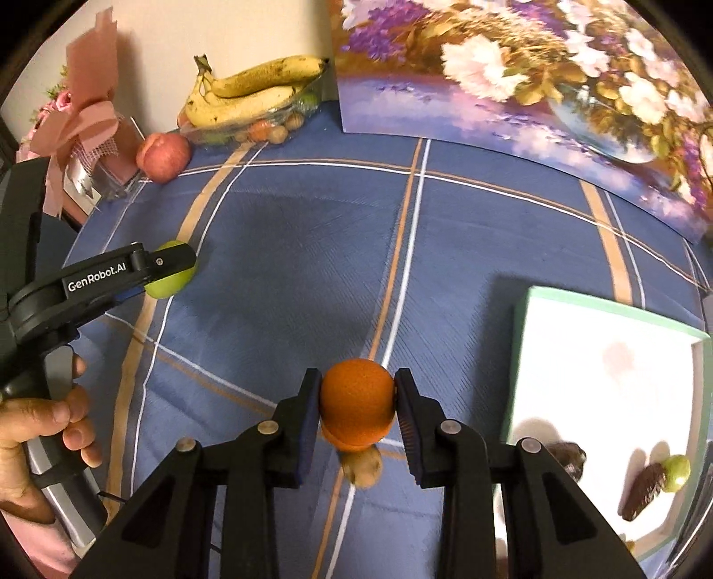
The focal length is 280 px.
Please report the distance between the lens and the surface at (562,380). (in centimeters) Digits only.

15

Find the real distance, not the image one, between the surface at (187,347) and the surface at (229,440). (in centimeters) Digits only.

9

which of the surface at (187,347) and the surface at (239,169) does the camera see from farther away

surface at (239,169)

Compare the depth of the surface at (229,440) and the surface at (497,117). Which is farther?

surface at (497,117)

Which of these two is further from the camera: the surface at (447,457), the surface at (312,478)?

surface at (312,478)

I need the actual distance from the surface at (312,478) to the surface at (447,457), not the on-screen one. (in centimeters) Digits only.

12

